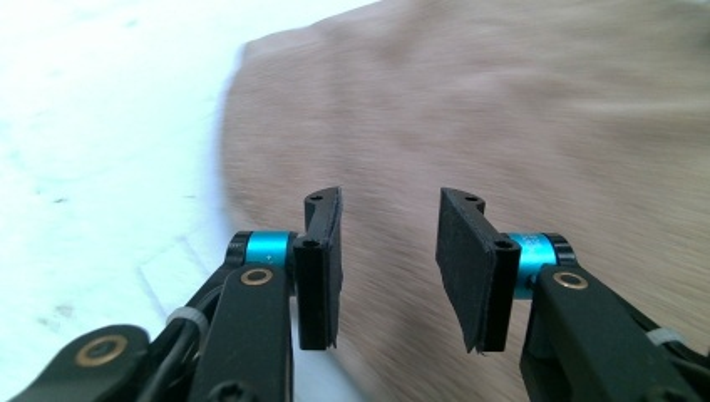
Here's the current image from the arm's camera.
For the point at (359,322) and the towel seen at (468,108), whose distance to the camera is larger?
towel seen at (468,108)
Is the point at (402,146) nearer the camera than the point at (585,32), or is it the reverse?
point at (402,146)
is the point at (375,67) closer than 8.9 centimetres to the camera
nope
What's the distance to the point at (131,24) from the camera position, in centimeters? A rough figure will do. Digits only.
24
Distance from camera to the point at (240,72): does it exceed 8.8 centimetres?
yep
